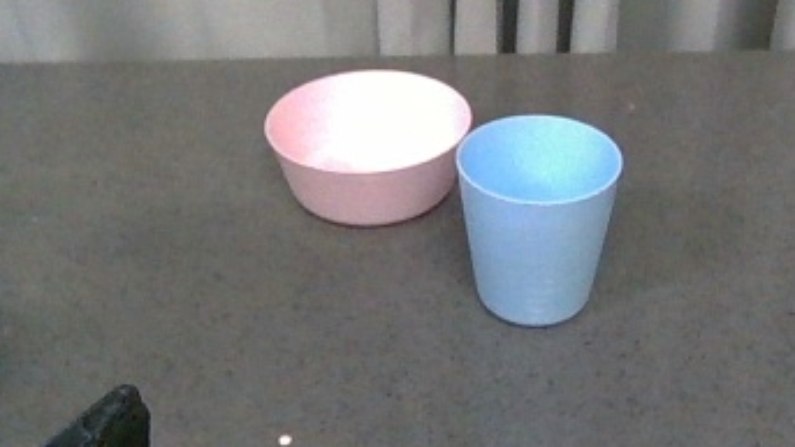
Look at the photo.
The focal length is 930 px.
the blue cup near (538, 177) maximum length:
10.4 centimeters
the blue cup near (538, 177) width:
6.5 centimeters
the blue cup near (538, 177) range from camera:
47.2 centimeters
